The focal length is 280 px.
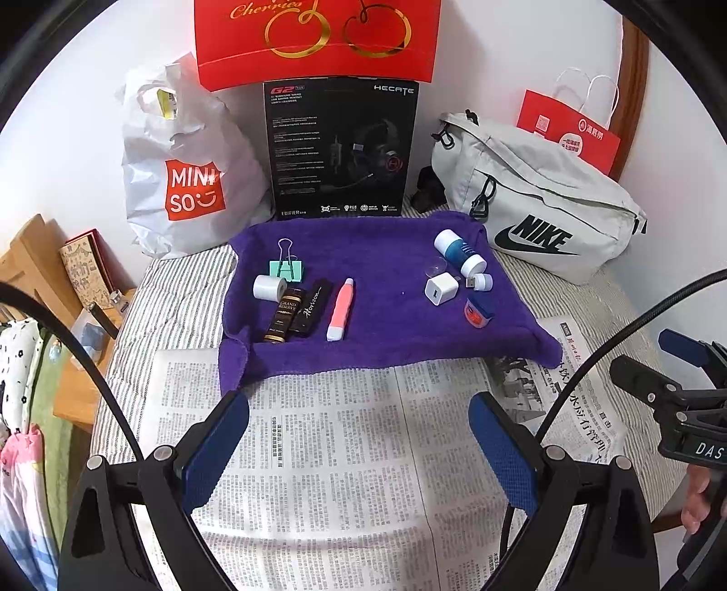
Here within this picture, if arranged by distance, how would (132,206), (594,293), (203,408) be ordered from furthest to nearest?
(594,293)
(132,206)
(203,408)

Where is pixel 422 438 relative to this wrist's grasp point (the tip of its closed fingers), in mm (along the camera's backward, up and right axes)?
(-100, -75, 57)

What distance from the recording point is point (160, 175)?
0.876ft

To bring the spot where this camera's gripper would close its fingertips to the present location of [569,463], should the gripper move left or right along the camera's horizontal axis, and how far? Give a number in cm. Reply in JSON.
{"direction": "right", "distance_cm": 6.3}

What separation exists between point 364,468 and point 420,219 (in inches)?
13.02

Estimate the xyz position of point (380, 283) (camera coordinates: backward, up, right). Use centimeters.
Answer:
(-34.4, 4.2, 2.6)

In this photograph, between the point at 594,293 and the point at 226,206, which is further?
the point at 594,293

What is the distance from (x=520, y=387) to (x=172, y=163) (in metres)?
0.499

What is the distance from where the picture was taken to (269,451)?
218mm

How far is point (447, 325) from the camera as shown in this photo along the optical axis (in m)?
0.307

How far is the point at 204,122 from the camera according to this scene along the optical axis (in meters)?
0.220

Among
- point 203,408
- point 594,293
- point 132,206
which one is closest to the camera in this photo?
point 203,408

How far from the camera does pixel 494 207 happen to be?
34.9 cm

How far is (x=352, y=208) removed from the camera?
0.433 metres

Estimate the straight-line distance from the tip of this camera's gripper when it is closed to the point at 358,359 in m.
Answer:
0.128

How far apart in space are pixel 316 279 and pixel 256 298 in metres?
0.079

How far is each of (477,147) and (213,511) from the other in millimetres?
517

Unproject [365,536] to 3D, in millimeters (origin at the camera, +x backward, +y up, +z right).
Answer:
(-172, -174, 5)

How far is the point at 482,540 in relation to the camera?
16.3cm

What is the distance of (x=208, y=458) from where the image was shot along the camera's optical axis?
0.071m

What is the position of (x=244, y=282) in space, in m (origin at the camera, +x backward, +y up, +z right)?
(-0.303, 0.041, -0.134)

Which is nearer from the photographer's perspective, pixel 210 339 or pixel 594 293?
pixel 210 339

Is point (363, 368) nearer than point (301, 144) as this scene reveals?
Yes

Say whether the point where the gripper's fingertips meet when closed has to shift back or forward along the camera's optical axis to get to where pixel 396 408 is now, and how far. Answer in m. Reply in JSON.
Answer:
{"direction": "forward", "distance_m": 0.120}

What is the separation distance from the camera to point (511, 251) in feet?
1.275

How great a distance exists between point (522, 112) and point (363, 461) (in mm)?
629

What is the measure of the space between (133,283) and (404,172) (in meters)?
0.727
